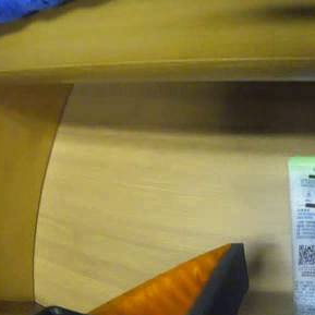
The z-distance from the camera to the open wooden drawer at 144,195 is 0.240 meters.
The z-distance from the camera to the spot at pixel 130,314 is 0.106 meters.
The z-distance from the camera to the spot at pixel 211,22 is 0.136 meters.
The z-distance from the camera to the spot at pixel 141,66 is 0.149 meters.
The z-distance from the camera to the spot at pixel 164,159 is 0.239 meters.
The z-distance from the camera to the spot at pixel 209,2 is 0.140 meters.
